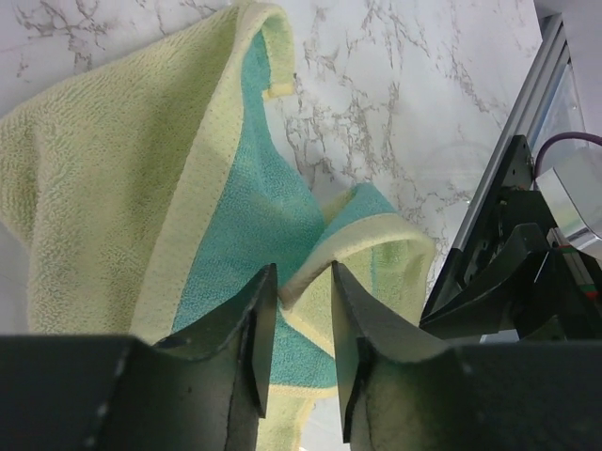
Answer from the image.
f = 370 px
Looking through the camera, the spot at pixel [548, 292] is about 20 cm away.
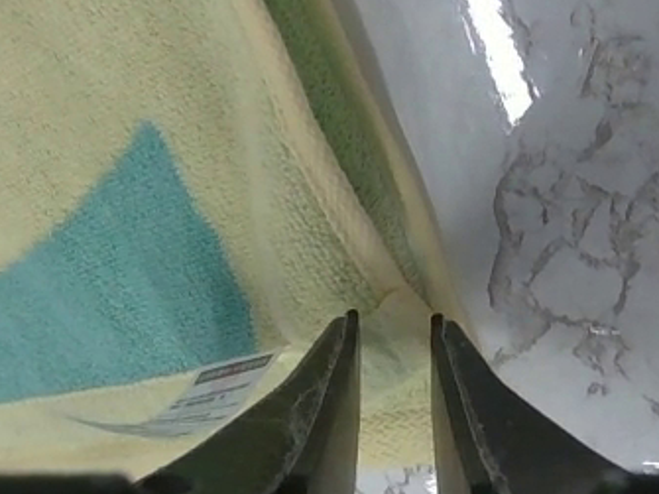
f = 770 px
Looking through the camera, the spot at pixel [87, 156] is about 18 cm away.
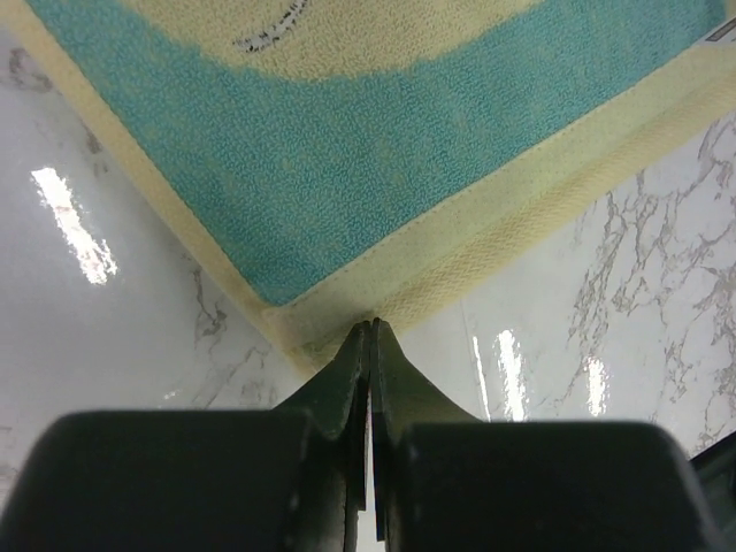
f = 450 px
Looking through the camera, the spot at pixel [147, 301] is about 12 cm away.
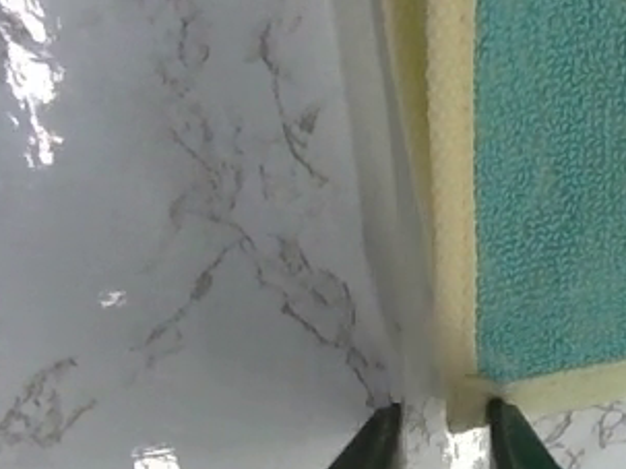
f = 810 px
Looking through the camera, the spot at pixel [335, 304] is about 14 cm away.
